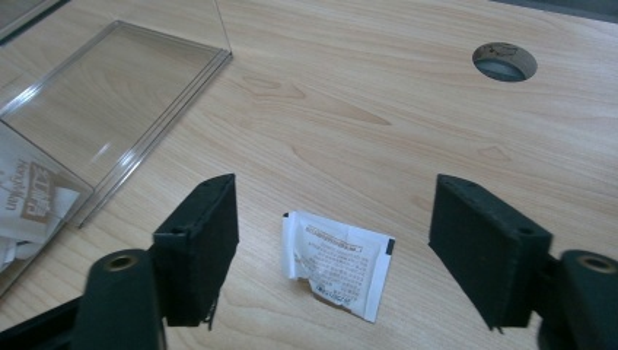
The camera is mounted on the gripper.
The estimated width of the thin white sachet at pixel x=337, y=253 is 5.9 cm.
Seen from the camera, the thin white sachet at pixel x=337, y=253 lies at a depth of 18.0 cm.
